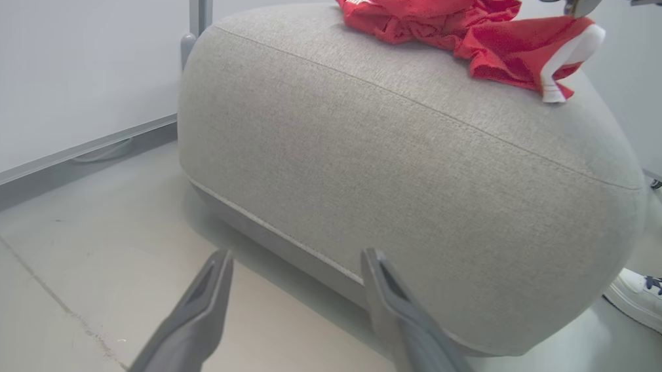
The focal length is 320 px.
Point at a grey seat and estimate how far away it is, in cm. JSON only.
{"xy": [407, 170], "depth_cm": 30.0}
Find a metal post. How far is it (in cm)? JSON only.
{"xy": [200, 6], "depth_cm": 63.4}
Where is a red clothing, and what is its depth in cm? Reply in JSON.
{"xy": [446, 19], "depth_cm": 32.6}
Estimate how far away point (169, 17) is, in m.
0.590
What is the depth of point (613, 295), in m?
0.614
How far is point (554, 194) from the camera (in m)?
0.258
